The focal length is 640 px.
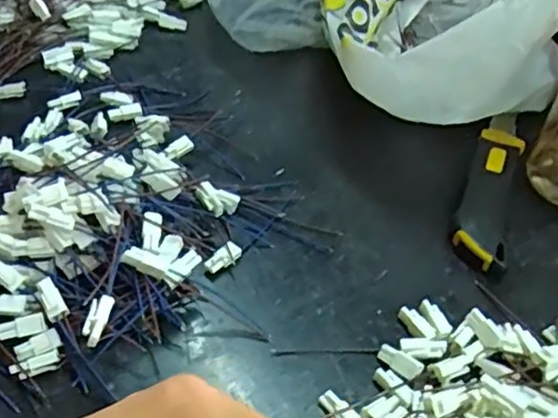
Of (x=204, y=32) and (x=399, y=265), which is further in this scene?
(x=204, y=32)

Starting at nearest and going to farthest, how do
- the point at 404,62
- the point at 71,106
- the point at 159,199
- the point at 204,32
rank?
the point at 159,199
the point at 404,62
the point at 71,106
the point at 204,32

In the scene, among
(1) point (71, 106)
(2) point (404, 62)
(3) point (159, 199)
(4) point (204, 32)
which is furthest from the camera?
(4) point (204, 32)

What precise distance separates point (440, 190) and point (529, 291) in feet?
0.299

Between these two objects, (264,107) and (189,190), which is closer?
(189,190)

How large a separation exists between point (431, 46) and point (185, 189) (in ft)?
0.585

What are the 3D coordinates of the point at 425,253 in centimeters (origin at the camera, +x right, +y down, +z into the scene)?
(9.6, 2.9, 42.1)

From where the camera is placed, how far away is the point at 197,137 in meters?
0.474

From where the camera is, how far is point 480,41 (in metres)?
0.398

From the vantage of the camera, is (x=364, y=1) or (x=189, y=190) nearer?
(x=189, y=190)

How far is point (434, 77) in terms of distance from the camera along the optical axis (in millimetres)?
429

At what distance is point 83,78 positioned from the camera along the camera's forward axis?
1.719ft

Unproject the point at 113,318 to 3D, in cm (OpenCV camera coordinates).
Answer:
(-9.1, 6.0, 34.5)

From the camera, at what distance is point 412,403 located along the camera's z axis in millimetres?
330

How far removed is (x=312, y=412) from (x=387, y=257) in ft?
0.415

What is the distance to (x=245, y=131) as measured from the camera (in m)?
0.504

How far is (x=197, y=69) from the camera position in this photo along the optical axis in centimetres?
55.8

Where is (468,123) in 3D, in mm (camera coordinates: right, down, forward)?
(145, -65, 494)

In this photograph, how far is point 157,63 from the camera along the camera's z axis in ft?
1.830

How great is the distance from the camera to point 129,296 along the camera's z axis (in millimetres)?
354

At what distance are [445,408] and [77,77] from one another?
385 mm

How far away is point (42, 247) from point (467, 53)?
0.927 ft

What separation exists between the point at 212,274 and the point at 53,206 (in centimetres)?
10.3
